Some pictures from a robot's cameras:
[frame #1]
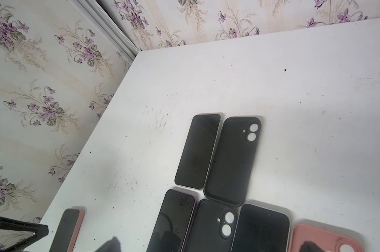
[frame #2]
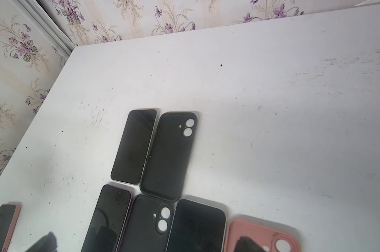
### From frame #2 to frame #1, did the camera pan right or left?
left

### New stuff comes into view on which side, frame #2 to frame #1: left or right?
left

